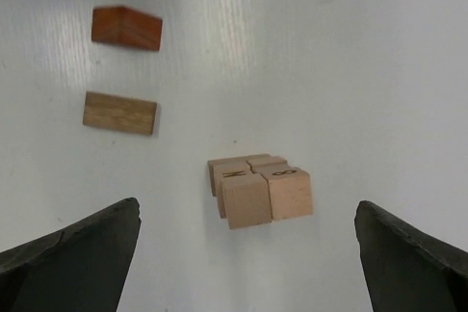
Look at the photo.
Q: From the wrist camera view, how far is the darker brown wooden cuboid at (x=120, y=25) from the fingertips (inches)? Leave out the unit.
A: 9.2
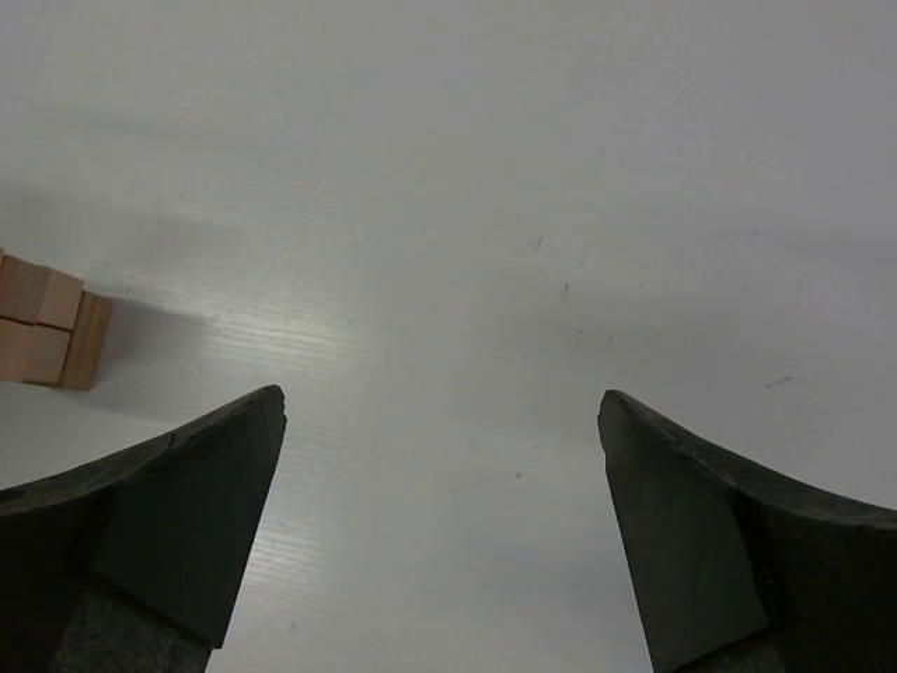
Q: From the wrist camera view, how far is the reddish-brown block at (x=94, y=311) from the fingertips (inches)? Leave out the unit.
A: 11.4
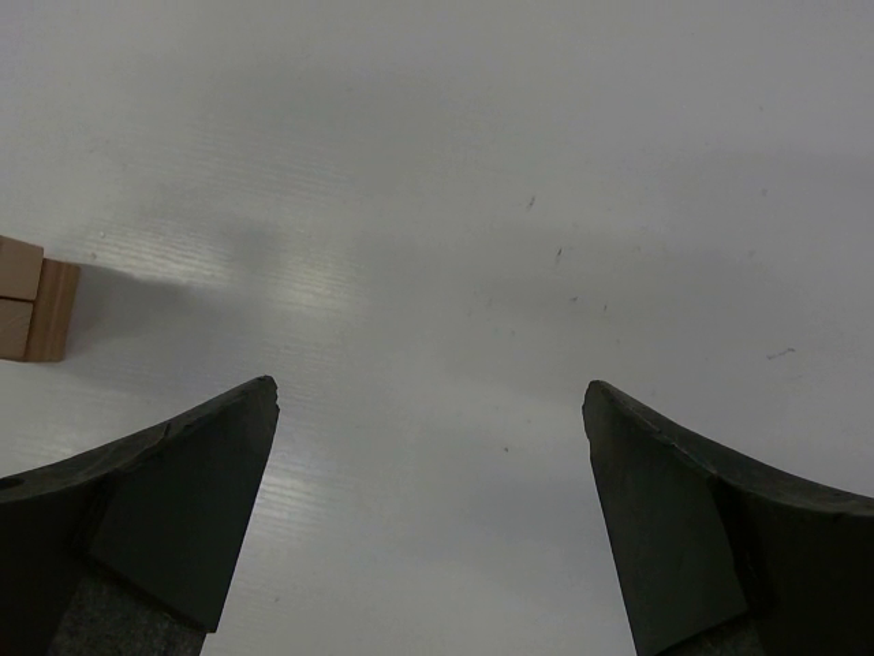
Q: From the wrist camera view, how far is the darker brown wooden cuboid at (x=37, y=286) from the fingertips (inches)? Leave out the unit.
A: 10.5
